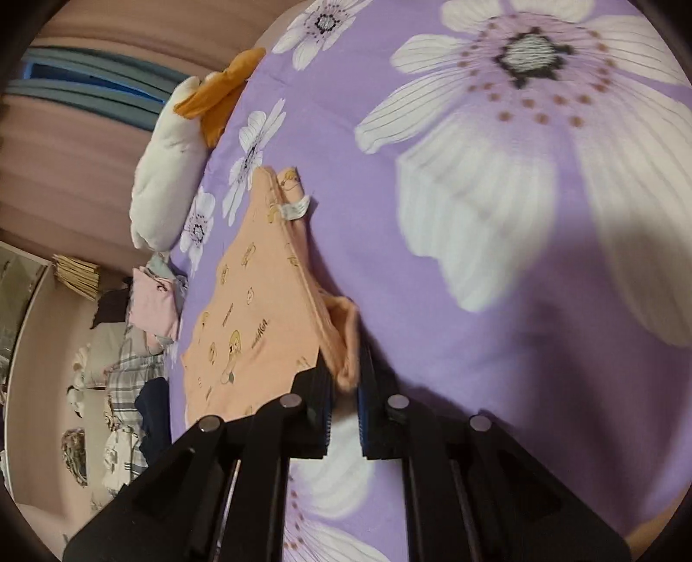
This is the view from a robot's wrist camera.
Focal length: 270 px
### What's the z-distance of the point at (x=498, y=261) from the camera? (in centimetres) Tell me briefly.
7.9 centimetres.

### Judging from the image, how far is the orange garment at (x=255, y=320) from the sheet at (x=433, y=260)? (in centimetres) Tell me briefly.
Around 14.0 centimetres, point to point.

### I'd like the distance from the camera to the point at (x=420, y=102). (in centimetres) Tell me briefly.
Maybe 12.4 centimetres.

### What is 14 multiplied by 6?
84

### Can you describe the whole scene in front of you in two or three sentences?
My gripper is over a purple surface printed with large white flowers, with a peach-coloured patterned garment at the jaws. A white and orange plush toy lies near the far edge. In the background are a curtain and a pile of clothes and other fabric items.

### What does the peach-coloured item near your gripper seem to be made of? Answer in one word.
Fabric

### whats closer to the camera the orange garment at (x=255, y=320) or the sheet at (x=433, y=260)
Tell me briefly.
That's the sheet.

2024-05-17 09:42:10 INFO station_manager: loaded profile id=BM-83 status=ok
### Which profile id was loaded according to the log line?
BM-83

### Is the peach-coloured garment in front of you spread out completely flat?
No, part of it is bunched up and raised near the gripper.

